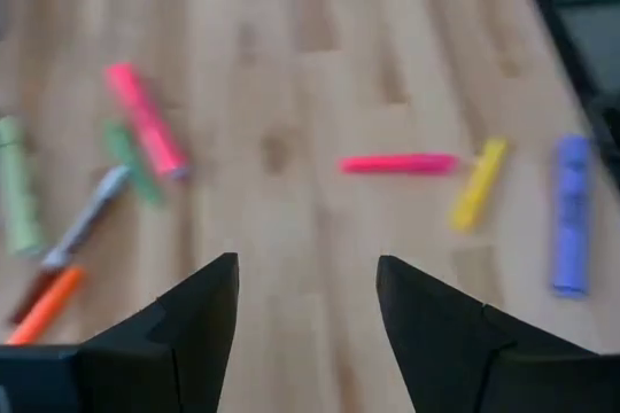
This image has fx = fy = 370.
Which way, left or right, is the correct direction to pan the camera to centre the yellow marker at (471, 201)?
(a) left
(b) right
b
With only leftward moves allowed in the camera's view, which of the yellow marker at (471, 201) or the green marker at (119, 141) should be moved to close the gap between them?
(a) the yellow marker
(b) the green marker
a
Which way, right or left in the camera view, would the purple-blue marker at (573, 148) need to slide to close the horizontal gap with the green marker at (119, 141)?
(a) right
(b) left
b
